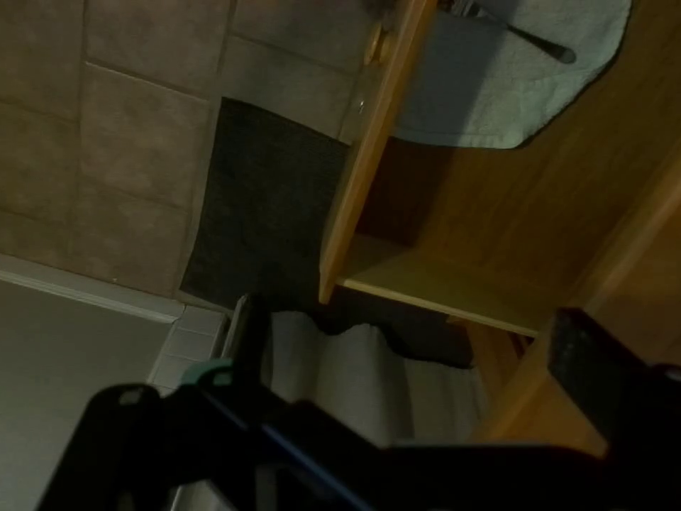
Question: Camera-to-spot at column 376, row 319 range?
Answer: The camera is separated from the spot at column 376, row 319 by 5.2 feet.

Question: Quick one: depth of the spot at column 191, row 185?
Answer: The spot at column 191, row 185 has a depth from the camera of 4.7 feet.

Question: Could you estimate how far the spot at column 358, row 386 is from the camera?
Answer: Judging by eye, the spot at column 358, row 386 is 4.6 feet from the camera.

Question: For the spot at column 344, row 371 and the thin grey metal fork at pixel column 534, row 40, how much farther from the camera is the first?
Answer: The spot at column 344, row 371 is farther from the camera than the thin grey metal fork at pixel column 534, row 40 by 2.9 feet.

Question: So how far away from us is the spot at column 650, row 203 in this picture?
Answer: In camera coordinates, the spot at column 650, row 203 has a depth of 1.4 feet.

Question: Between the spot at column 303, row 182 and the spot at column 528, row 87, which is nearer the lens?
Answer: Of the spot at column 528, row 87 and the spot at column 303, row 182, the camera is closer to the spot at column 528, row 87.

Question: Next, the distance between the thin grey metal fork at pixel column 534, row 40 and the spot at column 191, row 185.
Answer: In the real scene, the thin grey metal fork at pixel column 534, row 40 and the spot at column 191, row 185 are separated by 3.5 feet, point to point.

